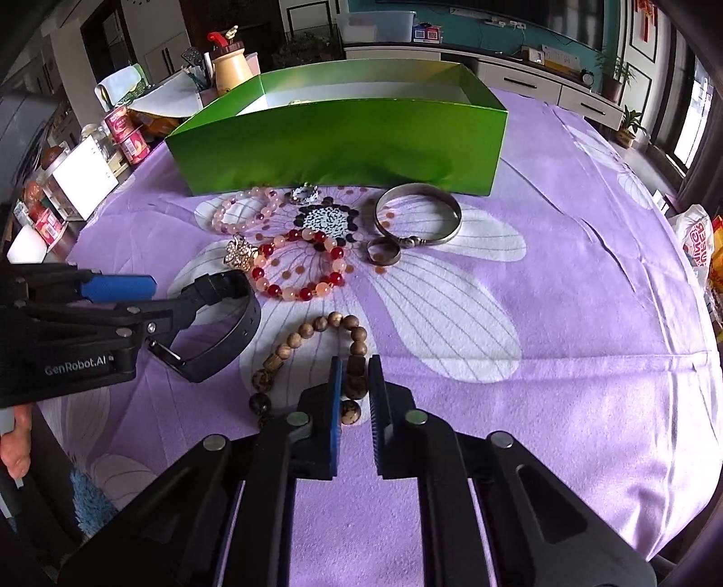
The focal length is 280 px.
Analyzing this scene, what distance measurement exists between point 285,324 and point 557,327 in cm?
15.4

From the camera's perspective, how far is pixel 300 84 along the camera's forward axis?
0.294 metres

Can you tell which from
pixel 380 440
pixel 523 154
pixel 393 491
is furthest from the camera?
pixel 523 154

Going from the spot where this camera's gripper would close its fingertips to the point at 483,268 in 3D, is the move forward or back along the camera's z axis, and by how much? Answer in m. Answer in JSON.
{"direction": "forward", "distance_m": 0.025}

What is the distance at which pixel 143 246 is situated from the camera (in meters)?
0.203

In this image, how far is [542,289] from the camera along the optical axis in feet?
0.468

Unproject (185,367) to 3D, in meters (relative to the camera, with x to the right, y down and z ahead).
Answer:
(-0.084, 0.036, 0.114)

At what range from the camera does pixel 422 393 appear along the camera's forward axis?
0.396ft

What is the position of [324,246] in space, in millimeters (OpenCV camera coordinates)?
(-21, -31, 177)

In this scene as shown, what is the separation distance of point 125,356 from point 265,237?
0.131 meters

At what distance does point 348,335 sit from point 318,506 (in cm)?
8.7

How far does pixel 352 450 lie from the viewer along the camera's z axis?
10.9 cm

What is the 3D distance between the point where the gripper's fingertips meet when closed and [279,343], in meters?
0.045

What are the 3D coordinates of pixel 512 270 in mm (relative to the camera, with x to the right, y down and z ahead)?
(95, -14, 152)

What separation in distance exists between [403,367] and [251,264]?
114mm

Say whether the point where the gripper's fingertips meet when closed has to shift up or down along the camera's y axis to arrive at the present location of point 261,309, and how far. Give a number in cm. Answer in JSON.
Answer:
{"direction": "up", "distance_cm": 2.7}

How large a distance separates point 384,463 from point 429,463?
0.014 m

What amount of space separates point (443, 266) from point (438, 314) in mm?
33

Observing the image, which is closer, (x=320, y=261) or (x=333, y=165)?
(x=320, y=261)

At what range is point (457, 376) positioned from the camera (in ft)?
0.404

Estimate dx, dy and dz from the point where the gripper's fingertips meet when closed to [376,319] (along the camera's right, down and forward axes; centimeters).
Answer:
(0.9, -2.3, 1.5)

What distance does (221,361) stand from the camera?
0.422ft

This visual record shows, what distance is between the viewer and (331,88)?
29.6 cm

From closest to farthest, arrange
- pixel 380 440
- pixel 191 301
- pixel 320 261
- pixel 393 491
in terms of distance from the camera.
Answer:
pixel 380 440, pixel 393 491, pixel 191 301, pixel 320 261

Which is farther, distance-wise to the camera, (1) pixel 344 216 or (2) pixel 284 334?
(1) pixel 344 216

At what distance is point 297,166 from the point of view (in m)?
0.198

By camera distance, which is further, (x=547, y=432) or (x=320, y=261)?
(x=320, y=261)
